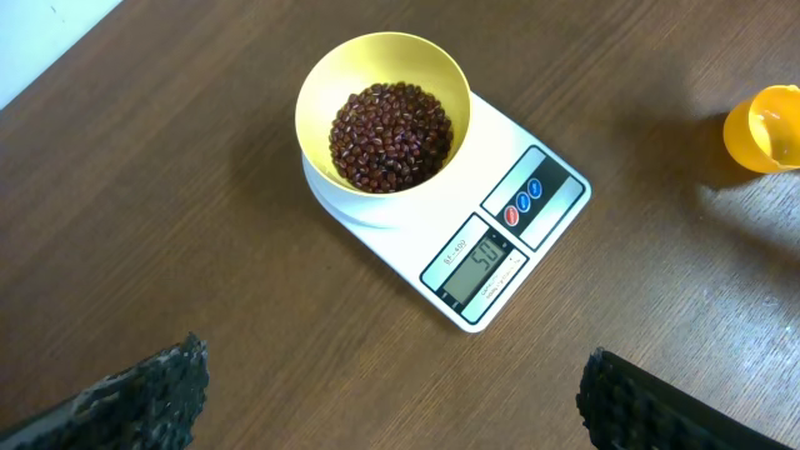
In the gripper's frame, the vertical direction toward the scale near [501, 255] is down.
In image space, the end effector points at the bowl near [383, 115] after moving up.
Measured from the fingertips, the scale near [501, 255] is 229 millimeters away.
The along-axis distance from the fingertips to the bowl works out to 247 millimeters.
